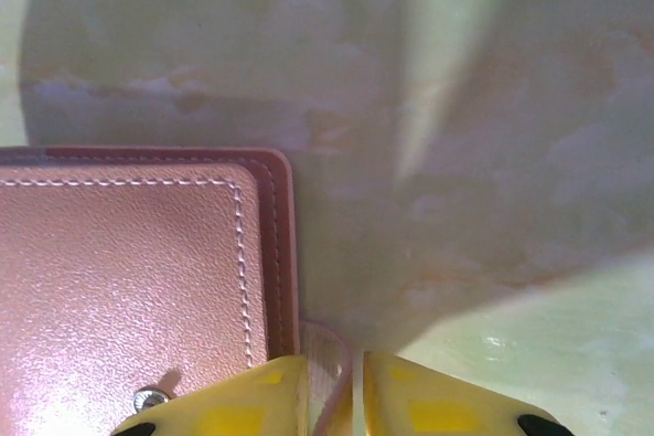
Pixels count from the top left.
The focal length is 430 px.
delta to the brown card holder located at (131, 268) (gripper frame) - left: 40mm, up: 26mm and forward: 1mm
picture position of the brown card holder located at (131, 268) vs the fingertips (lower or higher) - higher
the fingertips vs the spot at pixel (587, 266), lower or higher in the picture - lower
